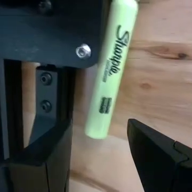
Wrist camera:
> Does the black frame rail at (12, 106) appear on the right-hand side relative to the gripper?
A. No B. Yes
A
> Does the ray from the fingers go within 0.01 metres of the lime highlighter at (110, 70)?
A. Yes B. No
B
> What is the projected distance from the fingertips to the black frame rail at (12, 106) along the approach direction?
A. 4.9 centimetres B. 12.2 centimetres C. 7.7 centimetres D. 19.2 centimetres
A
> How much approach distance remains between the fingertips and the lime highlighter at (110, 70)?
1.5 centimetres
